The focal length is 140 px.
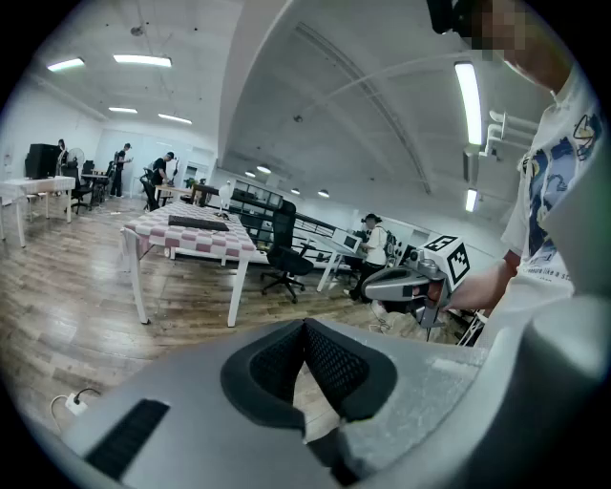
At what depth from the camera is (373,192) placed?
5526 mm

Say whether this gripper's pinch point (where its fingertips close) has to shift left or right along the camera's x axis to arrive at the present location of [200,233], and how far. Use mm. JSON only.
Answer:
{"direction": "left", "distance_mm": 688}

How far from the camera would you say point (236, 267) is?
6.953 feet

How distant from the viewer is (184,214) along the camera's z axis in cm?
104.7

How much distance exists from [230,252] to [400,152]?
14.160 ft

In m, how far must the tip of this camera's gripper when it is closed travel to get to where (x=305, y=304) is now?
1.921

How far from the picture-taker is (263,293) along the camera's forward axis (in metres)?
1.765

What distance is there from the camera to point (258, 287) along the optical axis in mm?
1855

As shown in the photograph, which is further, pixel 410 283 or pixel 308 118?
pixel 308 118

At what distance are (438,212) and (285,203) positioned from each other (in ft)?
18.107

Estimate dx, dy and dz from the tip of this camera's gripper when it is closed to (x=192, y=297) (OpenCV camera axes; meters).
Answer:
(-1.155, 0.475, 1.092)

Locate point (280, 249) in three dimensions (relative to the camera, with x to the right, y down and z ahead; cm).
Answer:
(-31.3, 5.2, 176.7)

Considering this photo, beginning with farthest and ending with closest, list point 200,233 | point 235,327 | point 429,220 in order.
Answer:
point 429,220
point 235,327
point 200,233

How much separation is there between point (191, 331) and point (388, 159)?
5227mm

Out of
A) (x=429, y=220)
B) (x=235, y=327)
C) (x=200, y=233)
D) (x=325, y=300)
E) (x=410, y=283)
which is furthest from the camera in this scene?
(x=429, y=220)

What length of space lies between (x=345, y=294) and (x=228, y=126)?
151.52 inches

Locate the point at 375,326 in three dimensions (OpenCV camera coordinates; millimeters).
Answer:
(1021, 1176, 1827)

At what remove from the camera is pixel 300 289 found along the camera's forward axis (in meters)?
2.195

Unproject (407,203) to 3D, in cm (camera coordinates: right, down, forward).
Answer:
(389.5, -160.1, 477.0)

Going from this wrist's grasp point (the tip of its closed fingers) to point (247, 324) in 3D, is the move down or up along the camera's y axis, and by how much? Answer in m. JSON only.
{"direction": "down", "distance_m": 0.695}

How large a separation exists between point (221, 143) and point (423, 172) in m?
5.681

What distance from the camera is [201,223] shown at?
36.73 inches

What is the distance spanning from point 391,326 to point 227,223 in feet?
8.796

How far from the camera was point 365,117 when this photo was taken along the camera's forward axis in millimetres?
2278

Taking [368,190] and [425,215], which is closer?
[425,215]

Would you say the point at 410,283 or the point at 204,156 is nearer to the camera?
the point at 410,283

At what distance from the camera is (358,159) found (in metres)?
4.021
